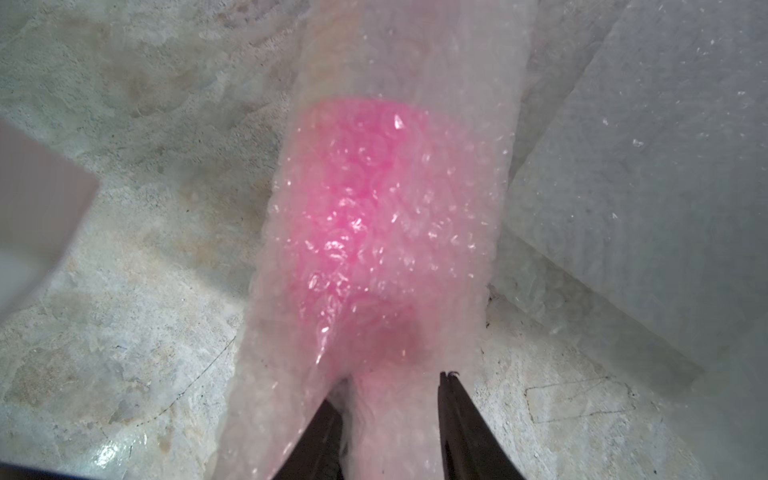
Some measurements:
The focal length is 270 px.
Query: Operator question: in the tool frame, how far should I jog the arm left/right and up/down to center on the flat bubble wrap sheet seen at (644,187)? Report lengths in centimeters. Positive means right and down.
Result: 14.1, -4.5
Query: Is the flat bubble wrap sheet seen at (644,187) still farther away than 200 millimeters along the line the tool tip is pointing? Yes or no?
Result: no
